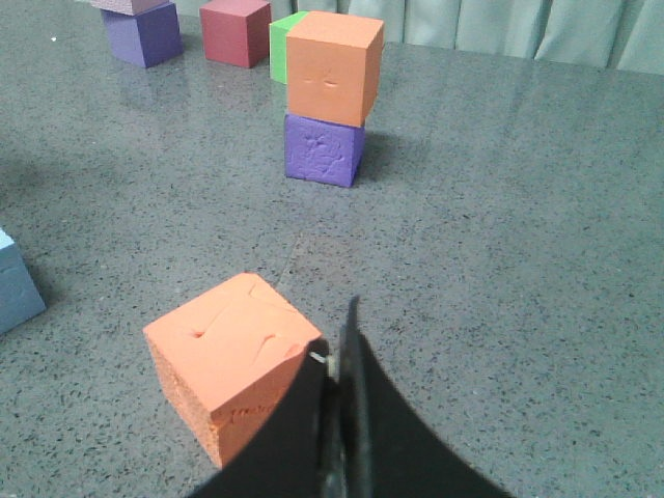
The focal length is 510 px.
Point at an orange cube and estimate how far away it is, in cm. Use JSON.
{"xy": [229, 350], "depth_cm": 23.7}
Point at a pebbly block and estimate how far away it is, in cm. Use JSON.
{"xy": [324, 150], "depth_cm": 42.0}
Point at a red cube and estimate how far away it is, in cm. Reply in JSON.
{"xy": [233, 25], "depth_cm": 58.2}
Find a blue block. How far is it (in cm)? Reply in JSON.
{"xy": [22, 303], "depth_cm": 31.3}
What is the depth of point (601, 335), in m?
0.328
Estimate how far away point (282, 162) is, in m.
0.465
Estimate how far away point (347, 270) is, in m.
0.363
